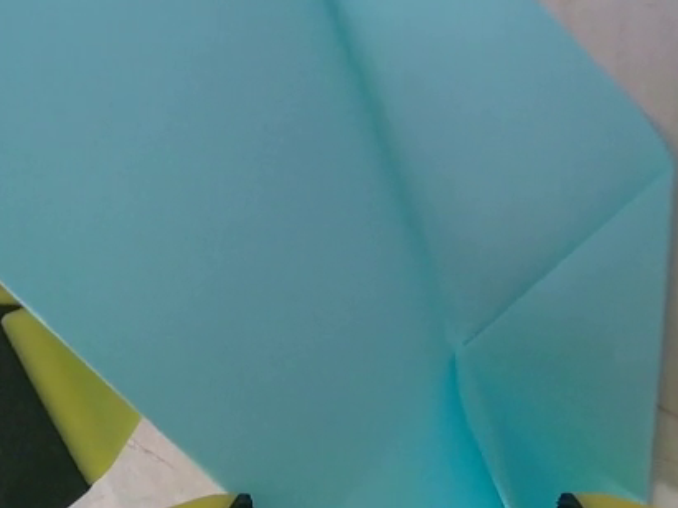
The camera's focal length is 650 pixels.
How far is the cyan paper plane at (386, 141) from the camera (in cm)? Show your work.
True span: about 8.3 cm
Edges: (123, 394), (534, 0)
Span in pixels = sqrt((534 - 123)^2 + (394 - 0)^2) = 569 px
Depth = focal length * true span / span in pixels = 650 * 8.3 / 569 = 9.5 cm
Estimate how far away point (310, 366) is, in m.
0.106
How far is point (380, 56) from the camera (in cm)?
10.6
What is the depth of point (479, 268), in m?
0.108
